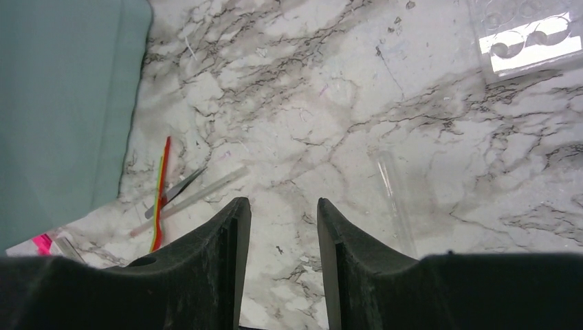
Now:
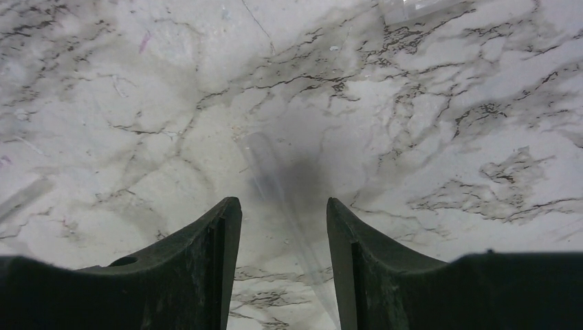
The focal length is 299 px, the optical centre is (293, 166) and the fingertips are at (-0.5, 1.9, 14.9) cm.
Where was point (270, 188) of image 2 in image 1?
[388, 192]
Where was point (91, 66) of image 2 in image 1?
[289, 102]
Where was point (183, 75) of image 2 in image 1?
[342, 111]
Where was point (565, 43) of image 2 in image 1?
out of view
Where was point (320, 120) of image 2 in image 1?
[431, 146]
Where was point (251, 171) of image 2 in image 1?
[376, 177]
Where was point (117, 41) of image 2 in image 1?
[308, 89]
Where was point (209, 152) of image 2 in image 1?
[349, 161]
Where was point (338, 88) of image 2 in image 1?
[447, 125]
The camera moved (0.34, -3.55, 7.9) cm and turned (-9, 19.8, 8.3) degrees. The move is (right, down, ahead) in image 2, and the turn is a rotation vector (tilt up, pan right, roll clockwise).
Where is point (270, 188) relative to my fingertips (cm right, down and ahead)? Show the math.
Match in image 1: (388, 192)
Lens distortion: small
Corrected for the turn = (388, 192) rotated by (9, -19.8, -8.3) degrees = (281, 138)
Shift in y = 138 - 188 = -50 px
Pixels from centre = 138 - 166 = -28 px
Depth = (focal length * move down - pixels from centre * move ahead) / shift = (299 * (-3.55) - (-28) * 7.9) / (-50) = (-1061.45 - (-221.2)) / (-50) = -840.25 / (-50) = 16.8 cm
Right of the camera = (x - centre x) * depth / focal length = (270 - 293) * 16.8 / 299 = -1.3 cm
Down from the camera = (y - centre y) * depth / focal length = (188 - 166) * 16.8 / 299 = 1.2 cm
From the fingertips = (right, down, depth) - fingertips = (-1.3, 1.2, 16.8) - (-0.5, 1.9, 14.9) = (-0.8, -0.7, 1.9) cm
Between the fingers? no
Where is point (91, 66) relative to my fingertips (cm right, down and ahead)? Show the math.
Match in image 1: (289, 102)
Lens distortion: small
Corrected for the turn = (289, 102) rotated by (9, -19.8, -8.3) degrees = (163, 53)
Shift in x = 163 - 91 = 72 px
Pixels from centre = 163 - 293 = -130 px
Depth = (focal length * move right - pixels from centre * move ahead) / shift = (299 * 0.34 - (-130) * 7.9) / 72 = (101.66 - (-1027)) / 72 = 1128.66 / 72 = 15.7 cm
Right of the camera: about -10.8 cm
Down from the camera: about -5.3 cm
From the fingertips = (right, down, depth) - fingertips = (-10.8, -5.3, 15.7) - (-0.5, 1.9, 14.9) = (-10.3, -7.2, 0.8) cm
Between the fingers? no
